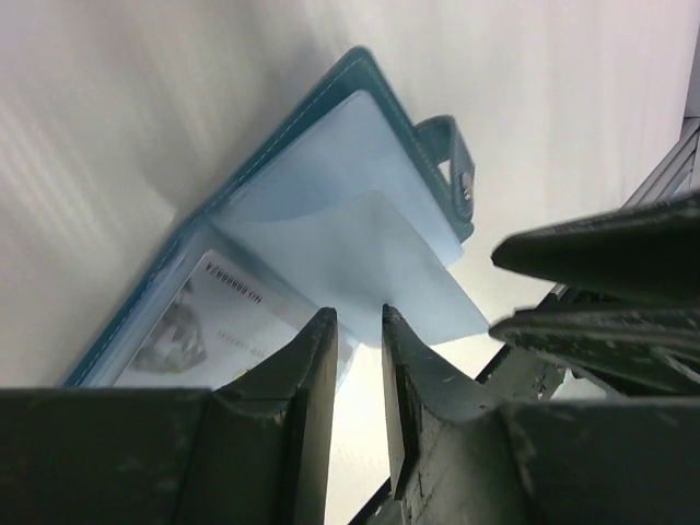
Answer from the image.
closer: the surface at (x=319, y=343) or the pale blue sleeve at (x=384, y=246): The surface at (x=319, y=343)
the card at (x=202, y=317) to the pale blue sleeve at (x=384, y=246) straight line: 0.06 m
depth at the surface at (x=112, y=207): 0.12 m
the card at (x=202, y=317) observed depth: 0.14 m
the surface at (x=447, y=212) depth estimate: 0.17 m
